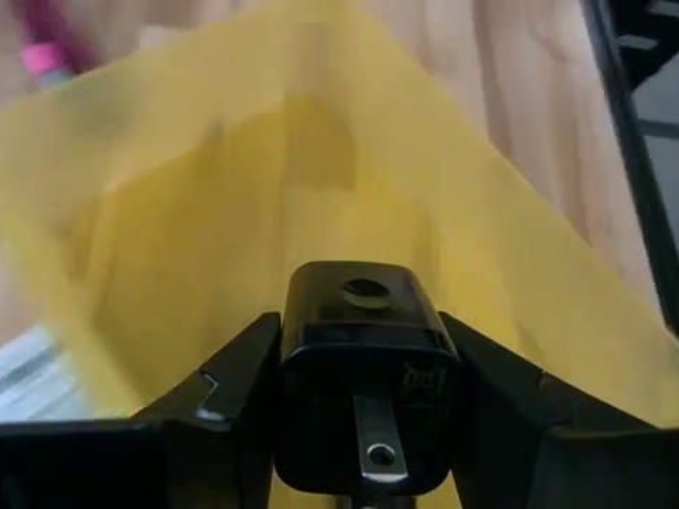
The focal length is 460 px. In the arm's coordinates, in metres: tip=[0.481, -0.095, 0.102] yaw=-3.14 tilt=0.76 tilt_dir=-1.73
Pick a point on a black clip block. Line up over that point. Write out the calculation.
Black clip block: at (364, 352)
Going straight down, the gripper lands at: (366, 338)
Gap right in the image ~ -0.008 m
Gap up in the image ~ -0.010 m
Image right, in the arm's axes = (cos(yaw), sin(yaw)) = (cos(-3.14), sin(-3.14)) = (-1.000, -0.002)
Image up, in the arm's axes = (-sin(yaw), cos(yaw)) = (0.002, -1.000)
Move = gap right * image right + gap up * image up = -0.008 * (-1.000, -0.002) + (-0.010) * (0.002, -1.000) = (0.008, 0.010) m
Target = tip + move = (0.481, -0.095) + (0.008, 0.010) = (0.489, -0.085) m
Length of the move = sqrt(0.008**2 + 0.010**2) = 0.013 m
Lined up already (within 0.02 m)? 0.013 < 0.02, so yes
